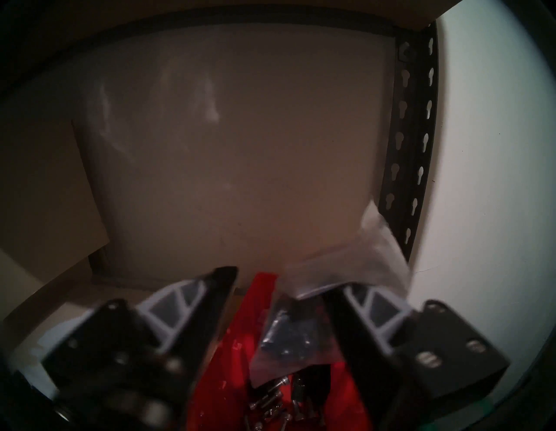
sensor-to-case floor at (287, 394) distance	6.5 inches
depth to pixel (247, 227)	11.8 inches
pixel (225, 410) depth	4.9 inches
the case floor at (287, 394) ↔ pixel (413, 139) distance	11.8 inches
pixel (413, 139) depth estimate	9.2 inches
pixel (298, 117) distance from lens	10.0 inches
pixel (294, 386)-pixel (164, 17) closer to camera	pixel (294, 386)
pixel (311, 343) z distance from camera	4.4 inches
